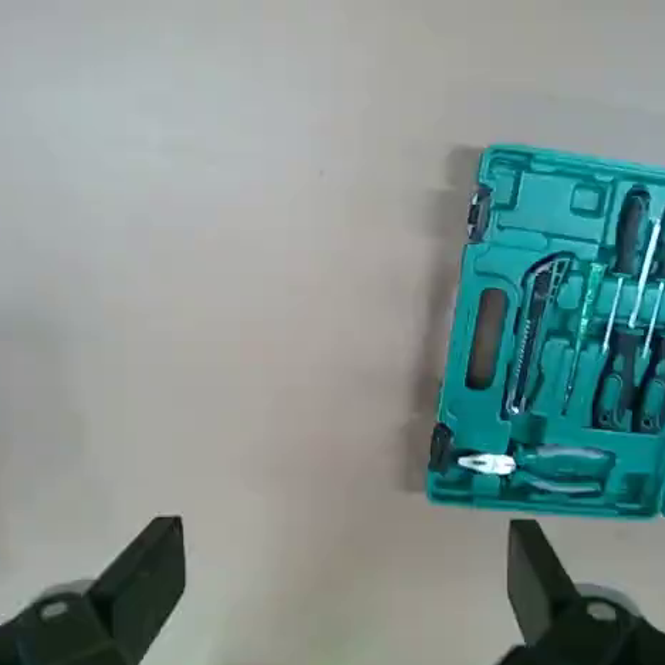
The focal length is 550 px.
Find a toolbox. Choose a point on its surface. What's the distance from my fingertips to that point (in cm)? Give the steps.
Where the fingertips would meet: at (349, 527), depth ~ 15.6 cm
Toolbox: at (640, 355), depth ~ 54.4 cm
Forward = object depth - fingertip depth = 54.4 - 15.6 = 38.8 cm
Right of the fingertips ~ 26.7 cm
Down from the fingertips ~ -4.4 cm
Distance = sqrt(forward**2 + right**2 + down**2) = sqrt(38.8**2 + 26.7**2 + (-4.4)**2) = 47.3 cm
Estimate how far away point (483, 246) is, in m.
0.502
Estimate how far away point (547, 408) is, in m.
0.554
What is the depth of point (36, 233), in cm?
50.3
